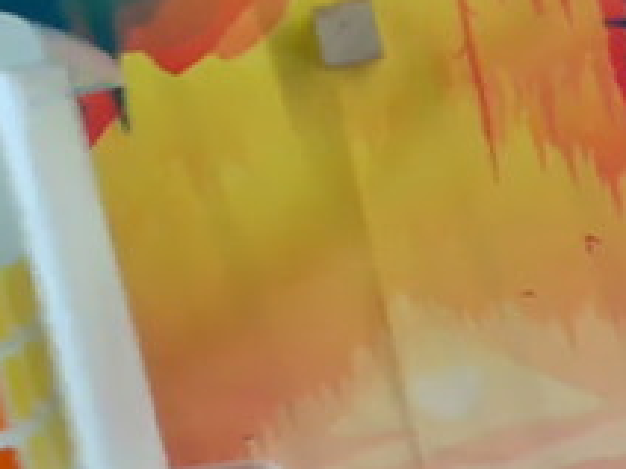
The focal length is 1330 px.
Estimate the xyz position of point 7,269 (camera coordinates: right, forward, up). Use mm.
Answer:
(-74, 330, -9)

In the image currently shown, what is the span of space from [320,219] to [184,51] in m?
0.075

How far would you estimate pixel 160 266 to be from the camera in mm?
466

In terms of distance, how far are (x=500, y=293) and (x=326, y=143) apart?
0.081m

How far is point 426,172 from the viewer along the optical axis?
46.0cm

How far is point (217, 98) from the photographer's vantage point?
461mm

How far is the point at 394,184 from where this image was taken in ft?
1.512

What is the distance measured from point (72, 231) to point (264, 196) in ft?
0.535

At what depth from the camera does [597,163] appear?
0.458 m

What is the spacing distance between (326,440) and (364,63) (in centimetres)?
13.3

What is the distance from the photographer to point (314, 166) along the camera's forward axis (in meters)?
0.462

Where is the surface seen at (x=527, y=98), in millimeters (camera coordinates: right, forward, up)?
(74, 457, 47)

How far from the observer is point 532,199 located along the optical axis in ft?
1.509

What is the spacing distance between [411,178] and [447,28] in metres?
0.053

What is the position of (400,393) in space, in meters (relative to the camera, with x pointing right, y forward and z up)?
(0.031, 0.469, -0.056)

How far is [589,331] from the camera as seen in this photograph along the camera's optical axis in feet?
1.522

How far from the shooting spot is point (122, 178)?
1.524 ft
